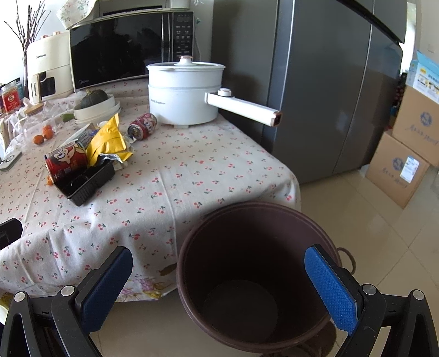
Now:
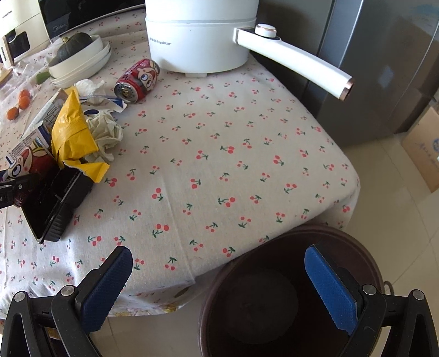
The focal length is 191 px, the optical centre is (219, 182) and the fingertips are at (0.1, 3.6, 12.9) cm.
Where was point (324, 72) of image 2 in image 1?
[260, 111]
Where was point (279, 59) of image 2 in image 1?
[233, 110]
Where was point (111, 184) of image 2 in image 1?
[125, 176]
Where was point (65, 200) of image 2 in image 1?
[94, 177]
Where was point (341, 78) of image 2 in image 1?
[270, 112]
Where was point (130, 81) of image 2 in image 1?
[139, 124]
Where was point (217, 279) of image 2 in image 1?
[192, 227]
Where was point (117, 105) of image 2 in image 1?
[130, 138]
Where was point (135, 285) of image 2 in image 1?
[136, 222]
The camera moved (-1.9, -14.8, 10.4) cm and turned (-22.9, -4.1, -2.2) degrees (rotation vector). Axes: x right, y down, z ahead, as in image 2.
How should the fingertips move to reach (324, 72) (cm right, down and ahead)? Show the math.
Same point in image 1: (260, 111)
Lens distortion: too large to triangulate
Estimated depth ≈ 19.5 cm
Right of the camera ≈ 14.0 cm
Down from the camera ≈ -14.6 cm
From the fingertips = (right, down, depth) - fingertips = (14.0, -14.6, 19.5) - (0.1, 3.6, 12.9) = (13.9, -18.2, 6.6) cm
Is that point where the fingertips would close? no
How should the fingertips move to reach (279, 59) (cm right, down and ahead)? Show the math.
Same point in image 1: (233, 110)
Lens distortion: too large to triangulate
Estimated depth ≈ 23.3 cm
Right of the camera ≈ 9.0 cm
Down from the camera ≈ -18.3 cm
From the fingertips = (right, down, depth) - fingertips = (9.0, -18.3, 23.3) - (0.1, 3.6, 12.9) = (8.9, -21.9, 10.4) cm
Is that point where the fingertips would close? no
